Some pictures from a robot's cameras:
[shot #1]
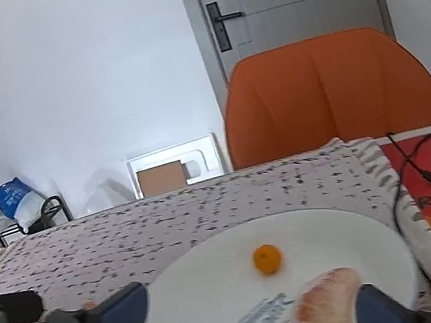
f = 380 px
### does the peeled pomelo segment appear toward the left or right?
Right

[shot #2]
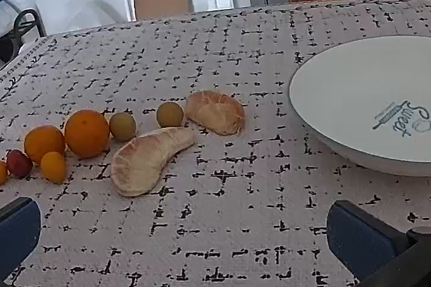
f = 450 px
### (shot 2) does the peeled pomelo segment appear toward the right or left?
Left

